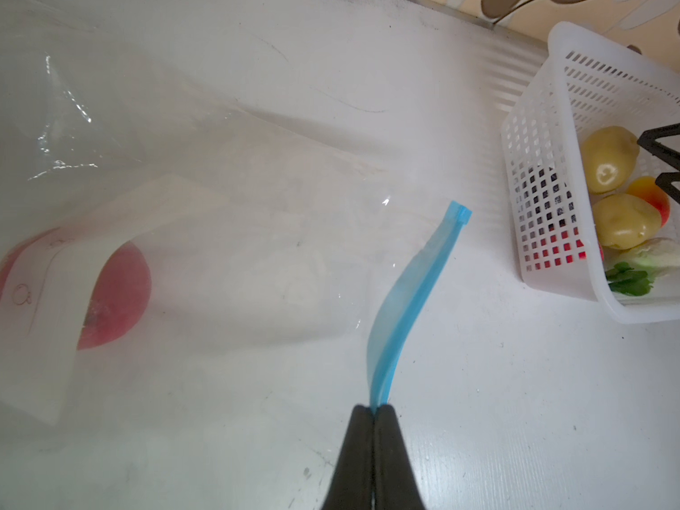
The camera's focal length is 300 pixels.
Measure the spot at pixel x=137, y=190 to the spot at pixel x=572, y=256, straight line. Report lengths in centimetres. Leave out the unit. 34.8
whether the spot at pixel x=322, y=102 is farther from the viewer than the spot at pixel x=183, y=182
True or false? True.
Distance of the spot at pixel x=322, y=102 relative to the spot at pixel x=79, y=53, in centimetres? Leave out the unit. 17.7
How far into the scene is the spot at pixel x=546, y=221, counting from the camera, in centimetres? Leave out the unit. 27.0
